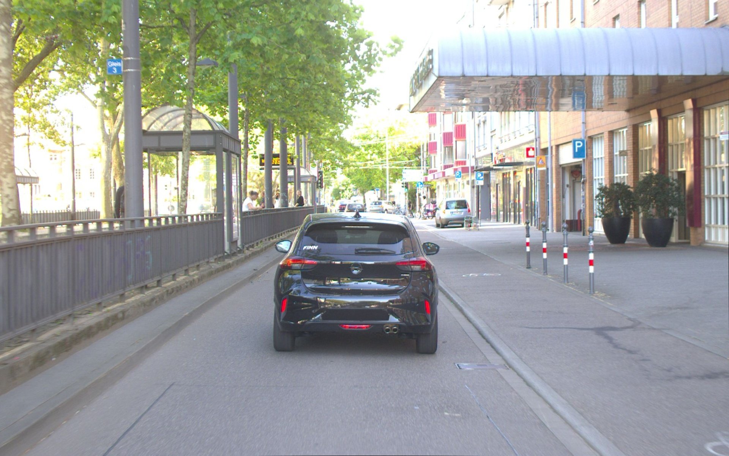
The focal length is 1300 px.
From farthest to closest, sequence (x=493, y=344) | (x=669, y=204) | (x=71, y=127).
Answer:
1. (x=71, y=127)
2. (x=669, y=204)
3. (x=493, y=344)

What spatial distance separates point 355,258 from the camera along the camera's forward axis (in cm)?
1249

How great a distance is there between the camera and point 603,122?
50405 mm

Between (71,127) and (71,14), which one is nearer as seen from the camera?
(71,14)

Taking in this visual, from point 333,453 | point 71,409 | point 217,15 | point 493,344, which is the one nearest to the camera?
point 333,453

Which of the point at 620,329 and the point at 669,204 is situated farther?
the point at 669,204

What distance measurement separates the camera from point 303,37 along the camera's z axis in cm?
2353

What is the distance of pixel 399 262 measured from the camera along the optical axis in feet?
41.1

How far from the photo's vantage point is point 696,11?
36672 mm

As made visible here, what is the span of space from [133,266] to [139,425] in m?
6.14

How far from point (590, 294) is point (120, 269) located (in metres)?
8.98

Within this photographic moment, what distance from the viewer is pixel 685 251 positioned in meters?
32.4

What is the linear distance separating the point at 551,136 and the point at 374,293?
51615mm

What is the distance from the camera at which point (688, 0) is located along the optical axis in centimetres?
3832

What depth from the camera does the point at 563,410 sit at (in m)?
9.92

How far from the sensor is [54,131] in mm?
65081

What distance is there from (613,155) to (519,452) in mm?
42643

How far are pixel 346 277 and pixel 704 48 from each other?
21.6m

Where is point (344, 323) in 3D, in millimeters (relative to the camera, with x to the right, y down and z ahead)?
(-171, 951, 12407)

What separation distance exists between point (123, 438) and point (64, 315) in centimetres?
310

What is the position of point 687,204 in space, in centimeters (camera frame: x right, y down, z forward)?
(885, -52, 3534)

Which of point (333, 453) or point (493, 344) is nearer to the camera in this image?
point (333, 453)

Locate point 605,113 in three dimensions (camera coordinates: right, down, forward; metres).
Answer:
(9.32, -4.16, 49.86)
